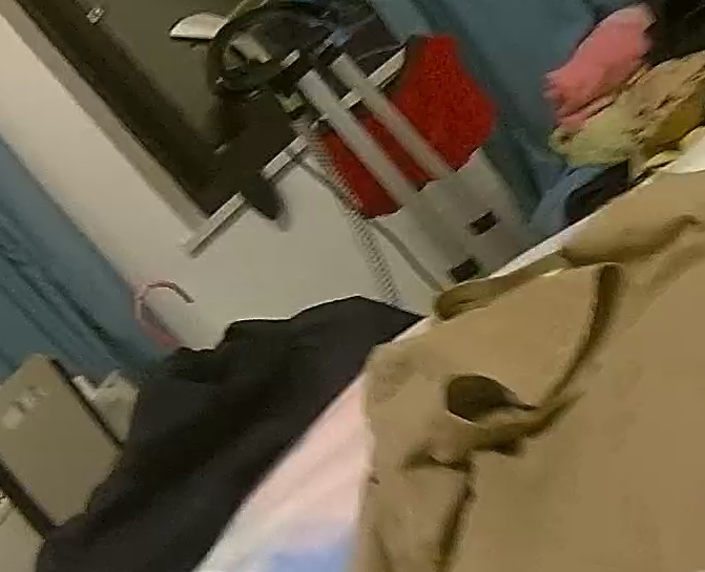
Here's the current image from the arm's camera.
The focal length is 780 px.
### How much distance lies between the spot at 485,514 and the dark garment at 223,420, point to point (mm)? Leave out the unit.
352

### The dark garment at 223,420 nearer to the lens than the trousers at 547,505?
nope

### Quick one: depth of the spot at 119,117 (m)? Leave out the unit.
2.001

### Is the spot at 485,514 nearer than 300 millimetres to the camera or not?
nope

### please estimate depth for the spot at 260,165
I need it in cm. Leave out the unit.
193.9

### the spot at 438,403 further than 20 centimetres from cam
yep

